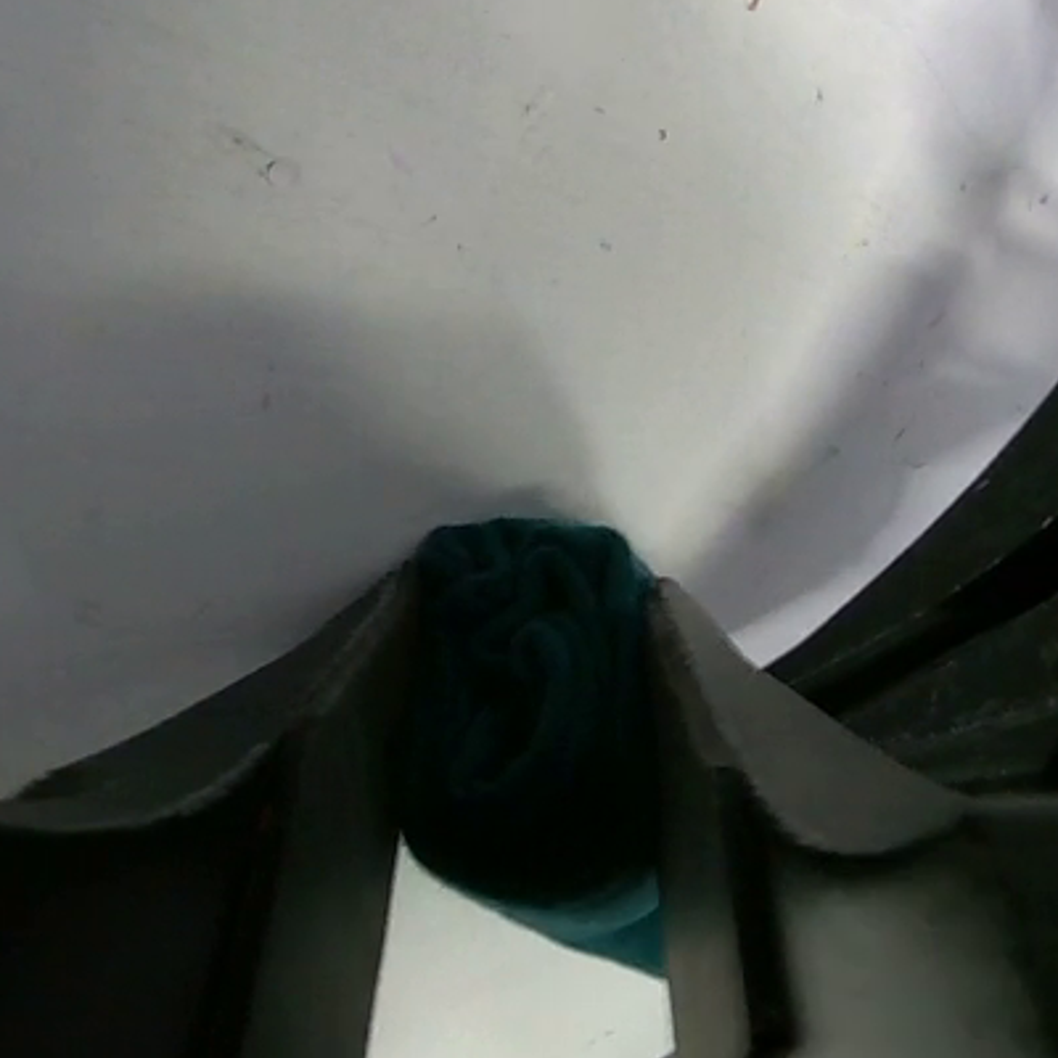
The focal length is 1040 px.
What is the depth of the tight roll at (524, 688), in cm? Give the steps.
Actual size ≈ 5.6 cm
Opposite edges: (520, 519), (531, 928)
Size in the image = √((531 − 520)² + (928 − 519)²) = 409 px
Distance from the camera = focal length × actual size / size in the image = 1040 × 5.6 / 409 = 14.2 cm
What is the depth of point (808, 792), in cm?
7.4
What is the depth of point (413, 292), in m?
0.128
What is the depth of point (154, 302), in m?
0.107
